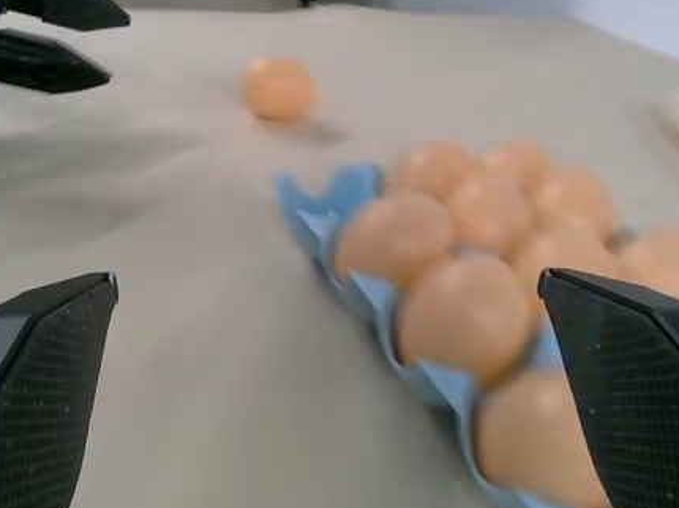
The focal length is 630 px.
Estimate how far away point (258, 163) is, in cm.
36.6
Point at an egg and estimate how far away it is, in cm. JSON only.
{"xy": [465, 313], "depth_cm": 19.3}
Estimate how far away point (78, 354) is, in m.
0.085
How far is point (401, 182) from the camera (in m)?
0.283
